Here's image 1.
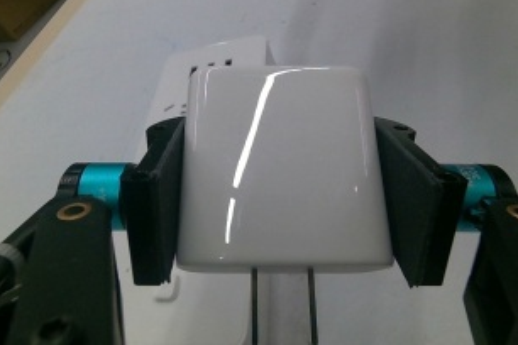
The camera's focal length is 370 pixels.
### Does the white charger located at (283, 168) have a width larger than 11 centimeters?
no

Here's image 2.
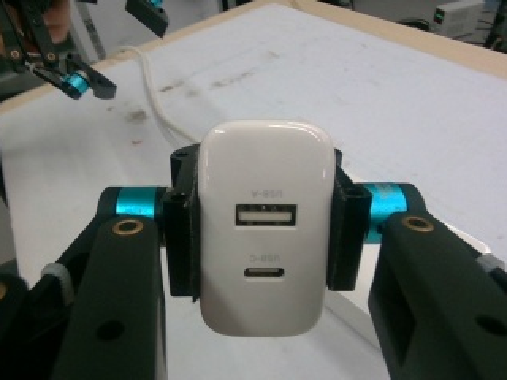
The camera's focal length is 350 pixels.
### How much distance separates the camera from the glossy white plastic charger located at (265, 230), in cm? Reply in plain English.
Looks like 9 centimeters.

